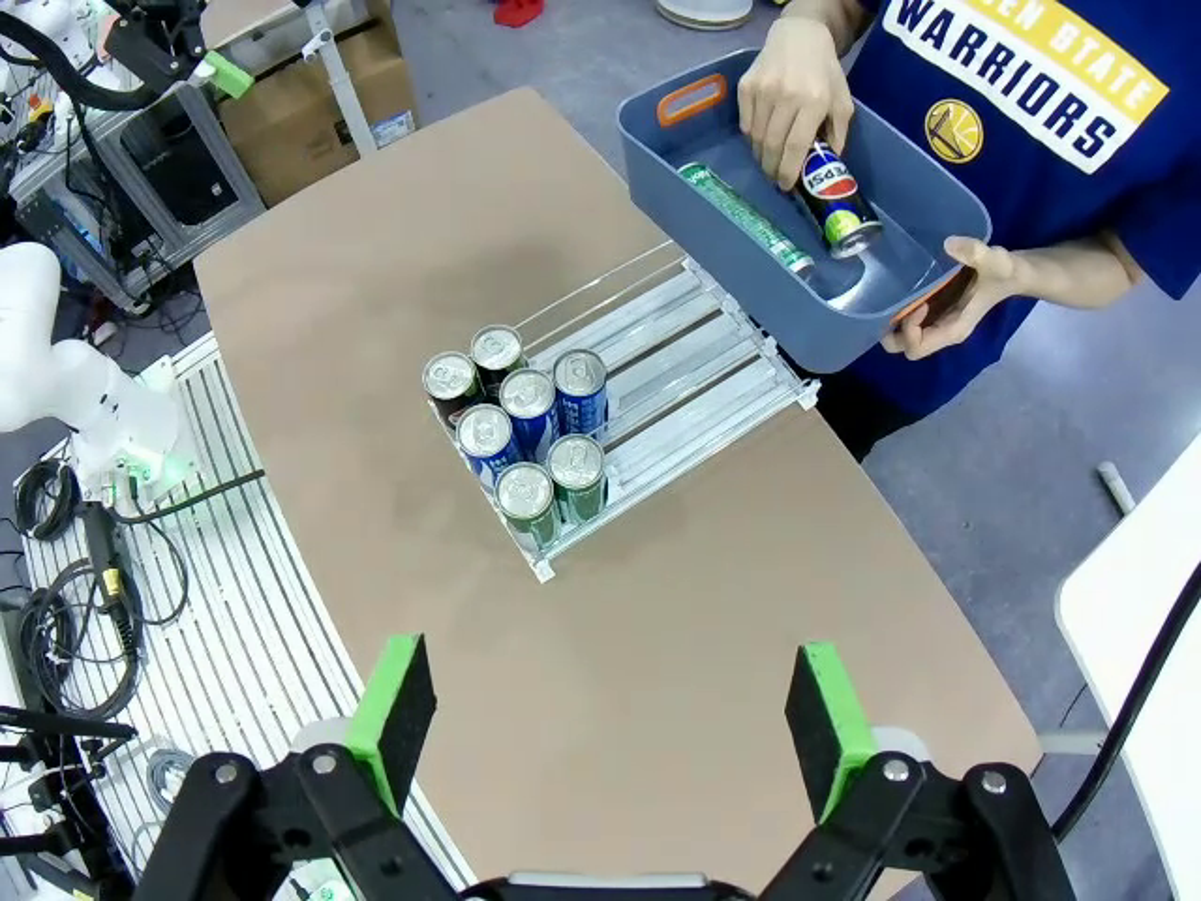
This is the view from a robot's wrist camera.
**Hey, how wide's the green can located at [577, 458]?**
about 4.5 cm

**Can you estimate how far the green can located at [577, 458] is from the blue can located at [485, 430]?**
about 8.8 cm

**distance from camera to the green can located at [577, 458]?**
about 59.8 cm

